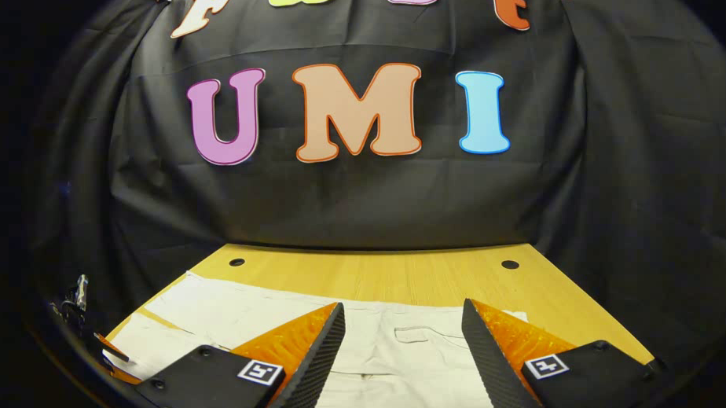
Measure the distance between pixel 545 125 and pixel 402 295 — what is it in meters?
0.72

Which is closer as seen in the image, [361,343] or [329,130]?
[361,343]

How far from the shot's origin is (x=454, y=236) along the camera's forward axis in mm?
744

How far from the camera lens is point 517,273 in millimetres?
556

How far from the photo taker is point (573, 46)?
0.52 m

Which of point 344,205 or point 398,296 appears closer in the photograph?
point 398,296

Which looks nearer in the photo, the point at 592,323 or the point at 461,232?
the point at 592,323

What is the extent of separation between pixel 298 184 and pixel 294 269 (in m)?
0.28

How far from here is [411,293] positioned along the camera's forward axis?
55.6 cm

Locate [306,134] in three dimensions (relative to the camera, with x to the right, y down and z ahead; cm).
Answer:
(-15.9, -21.3, 66.2)

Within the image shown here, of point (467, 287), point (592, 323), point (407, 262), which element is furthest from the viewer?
point (407, 262)

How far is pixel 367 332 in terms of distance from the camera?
0.42 m

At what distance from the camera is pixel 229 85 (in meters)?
0.62

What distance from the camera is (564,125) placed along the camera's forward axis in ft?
2.06

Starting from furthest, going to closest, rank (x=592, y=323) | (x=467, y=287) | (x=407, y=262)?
(x=407, y=262), (x=467, y=287), (x=592, y=323)

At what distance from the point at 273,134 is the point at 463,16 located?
2.396 feet

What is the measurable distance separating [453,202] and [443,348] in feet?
1.55

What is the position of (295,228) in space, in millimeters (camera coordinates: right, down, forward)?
(-212, 86, 768)

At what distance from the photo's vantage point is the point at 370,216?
0.74 meters

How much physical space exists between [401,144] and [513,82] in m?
0.44

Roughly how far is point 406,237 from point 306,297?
36.5 centimetres

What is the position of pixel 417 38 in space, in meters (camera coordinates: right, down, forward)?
(0.138, -0.551, 0.574)

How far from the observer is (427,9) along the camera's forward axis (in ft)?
1.79
